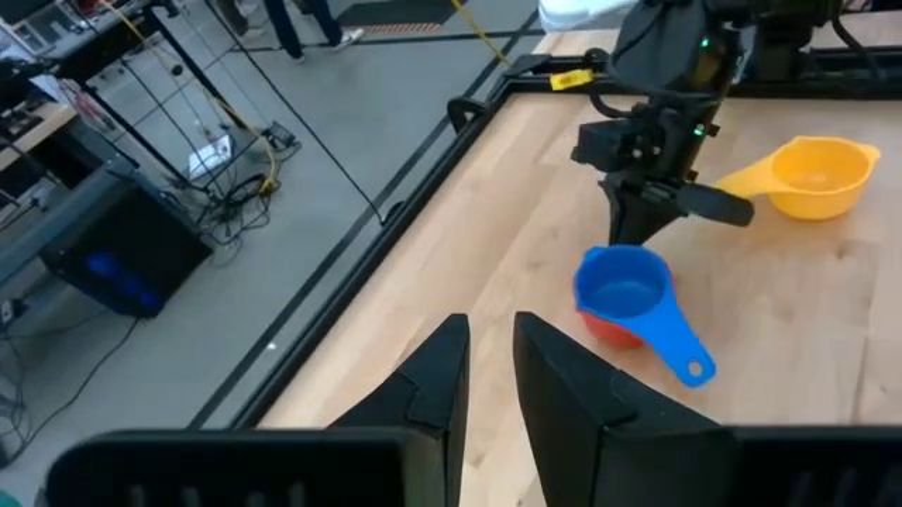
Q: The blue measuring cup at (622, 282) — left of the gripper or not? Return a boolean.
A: false
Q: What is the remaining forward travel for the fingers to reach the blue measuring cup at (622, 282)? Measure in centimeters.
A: ~23.2 cm
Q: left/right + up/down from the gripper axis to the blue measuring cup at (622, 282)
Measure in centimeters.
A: right: 12.0 cm / down: 8.4 cm
